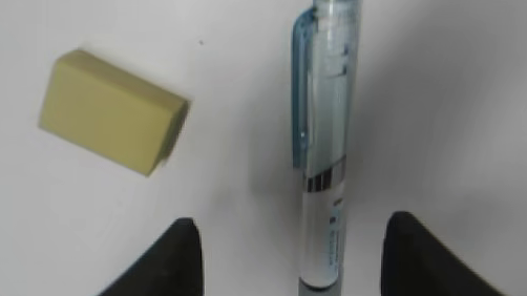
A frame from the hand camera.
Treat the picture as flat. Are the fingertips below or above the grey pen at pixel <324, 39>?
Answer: below
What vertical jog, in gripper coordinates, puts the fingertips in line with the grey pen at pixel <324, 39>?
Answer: up 48 millimetres
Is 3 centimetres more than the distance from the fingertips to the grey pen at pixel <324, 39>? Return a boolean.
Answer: false
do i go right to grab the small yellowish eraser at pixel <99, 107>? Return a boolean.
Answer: false
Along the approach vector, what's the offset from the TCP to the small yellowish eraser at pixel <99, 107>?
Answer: 21 millimetres
